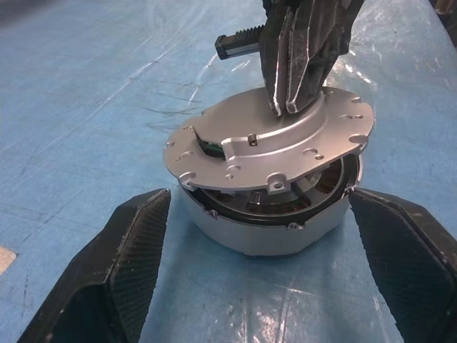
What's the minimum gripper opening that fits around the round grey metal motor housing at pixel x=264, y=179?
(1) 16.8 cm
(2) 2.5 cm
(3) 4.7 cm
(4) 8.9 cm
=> 4
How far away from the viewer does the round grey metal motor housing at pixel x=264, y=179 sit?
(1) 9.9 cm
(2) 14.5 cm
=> 1
